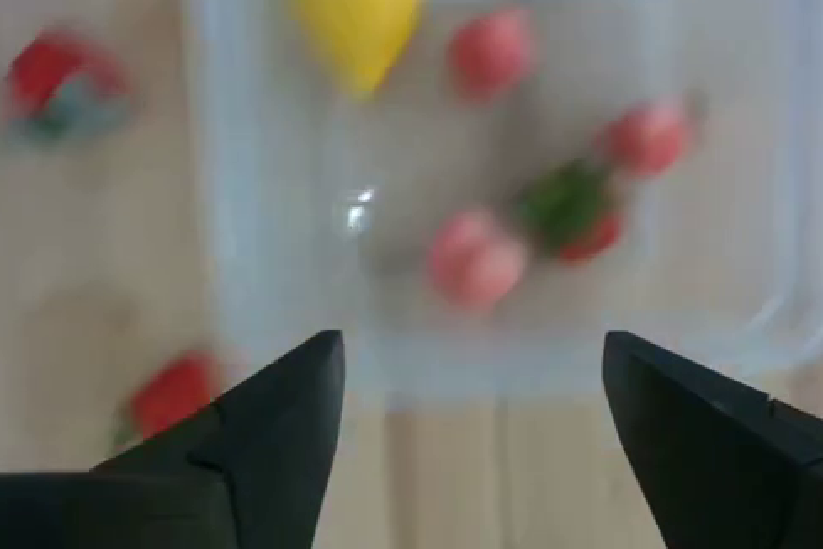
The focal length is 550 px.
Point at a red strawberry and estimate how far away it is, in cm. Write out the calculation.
Location: (583, 251)
Opposite edges: (567, 263), (620, 221)
Span in the image = √((620 − 567)² + (263 − 221)²) = 68 px
Actual span ≈ 2.5 cm
Depth = focal length × actual span / span in the image = 550 × 2.5 / 68 = 20.2 cm
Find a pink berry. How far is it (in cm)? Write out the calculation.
Location: (490, 53)
Opposite edges: (452, 68), (531, 42)
Span in the image = √((531 − 452)² + (68 − 42)²) = 83 px
Actual span ≈ 3.2 cm
Depth = focal length × actual span / span in the image = 550 × 3.2 / 83 = 21.2 cm
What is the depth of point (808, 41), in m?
0.215
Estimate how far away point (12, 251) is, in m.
0.202
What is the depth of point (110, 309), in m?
0.205
